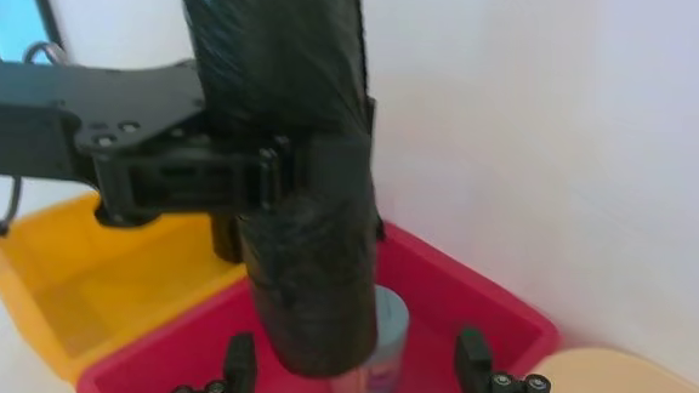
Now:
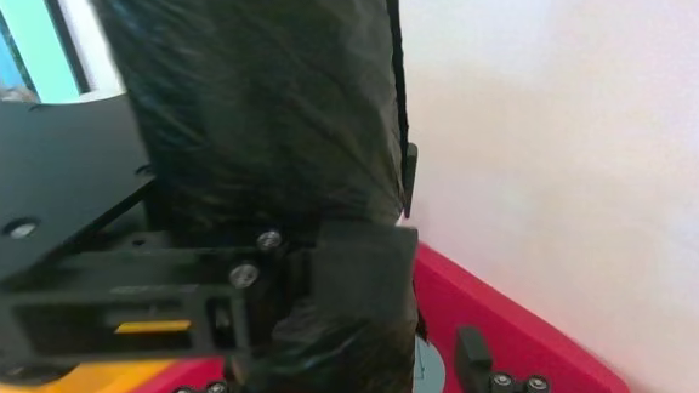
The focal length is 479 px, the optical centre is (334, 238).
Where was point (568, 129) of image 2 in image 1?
[497, 115]
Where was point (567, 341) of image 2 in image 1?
[505, 293]
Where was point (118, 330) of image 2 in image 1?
[196, 194]
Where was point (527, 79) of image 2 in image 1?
[465, 77]
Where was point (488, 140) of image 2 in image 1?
[437, 127]
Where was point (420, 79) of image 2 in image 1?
[383, 79]
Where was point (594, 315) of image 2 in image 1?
[524, 269]
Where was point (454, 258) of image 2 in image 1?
[414, 232]
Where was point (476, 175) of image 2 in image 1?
[429, 157]
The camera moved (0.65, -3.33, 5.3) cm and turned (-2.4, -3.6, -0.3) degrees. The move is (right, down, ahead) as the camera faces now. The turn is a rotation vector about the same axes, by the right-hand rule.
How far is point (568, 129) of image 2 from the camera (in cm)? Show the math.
Match in image 1: (497, 115)
Lens distortion: small
Corrected for the turn = (497, 115) rotated by (2.4, 3.6, 0.3) degrees = (534, 91)
Parallax in y = 91 - 129 = -38 px
Pixels from centre = 91 - 238 = -147 px
Depth = (focal length * move down - pixels from centre * move ahead) / parallax = (479 * (-3.33) - (-147) * 5.3) / (-38) = (-1595.07 - (-779.1)) / (-38) = -815.97 / (-38) = 21.5 cm
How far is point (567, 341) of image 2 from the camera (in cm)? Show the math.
Match in image 1: (505, 293)
Lens distortion: small
Corrected for the turn = (505, 293) rotated by (2.4, 3.6, 0.3) degrees = (539, 275)
Parallax in y = 275 - 341 = -66 px
Pixels from centre = 275 - 238 = 37 px
Depth = (focal length * move down - pixels from centre * move ahead) / parallax = (479 * (-3.33) - 37 * 5.3) / (-66) = (-1595.07 - 196.1) / (-66) = -1791.17 / (-66) = 27.1 cm
